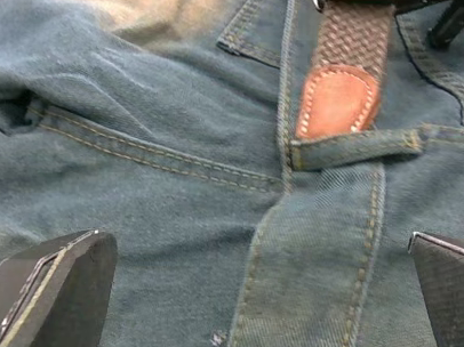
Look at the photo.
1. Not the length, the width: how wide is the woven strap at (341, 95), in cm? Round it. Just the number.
3
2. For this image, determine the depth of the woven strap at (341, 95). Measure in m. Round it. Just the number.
0.20
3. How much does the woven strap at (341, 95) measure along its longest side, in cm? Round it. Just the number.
6
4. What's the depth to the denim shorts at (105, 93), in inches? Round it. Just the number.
8
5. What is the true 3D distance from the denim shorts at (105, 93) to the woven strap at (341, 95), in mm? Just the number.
108
